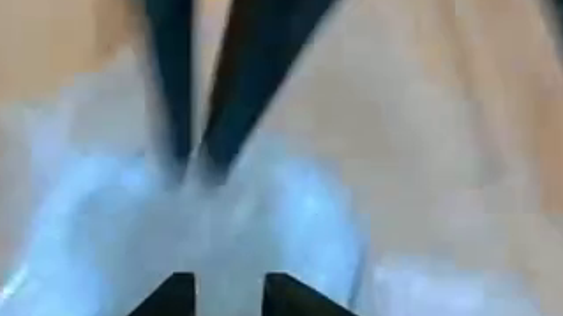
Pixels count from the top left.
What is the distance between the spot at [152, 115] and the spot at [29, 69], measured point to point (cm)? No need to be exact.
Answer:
8 cm.
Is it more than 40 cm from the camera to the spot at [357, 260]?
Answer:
No.
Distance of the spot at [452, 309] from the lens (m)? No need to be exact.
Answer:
0.30 m.
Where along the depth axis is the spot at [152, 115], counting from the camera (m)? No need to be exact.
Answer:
0.31 m.
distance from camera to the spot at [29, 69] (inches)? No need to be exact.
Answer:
12 in.
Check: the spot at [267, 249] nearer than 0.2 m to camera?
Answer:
No.
